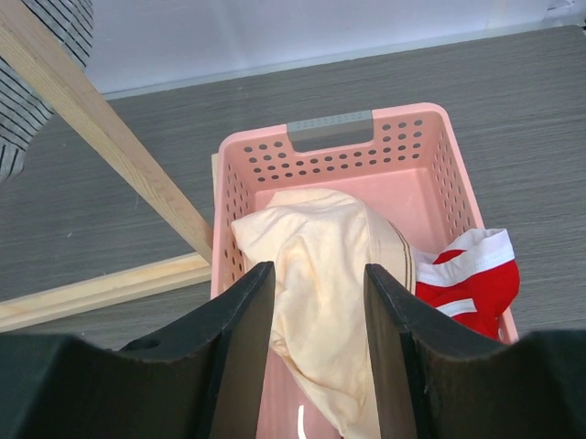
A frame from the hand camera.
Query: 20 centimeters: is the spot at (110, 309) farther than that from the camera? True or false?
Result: True
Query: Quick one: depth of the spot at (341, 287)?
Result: 28.9 centimeters.
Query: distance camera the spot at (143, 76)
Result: Depth: 57.7 centimeters.
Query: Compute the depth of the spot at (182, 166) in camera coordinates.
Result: Depth: 48.6 centimeters.
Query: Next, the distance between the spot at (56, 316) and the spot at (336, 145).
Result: I get 33.1 centimeters.
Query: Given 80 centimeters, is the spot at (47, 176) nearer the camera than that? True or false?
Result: True
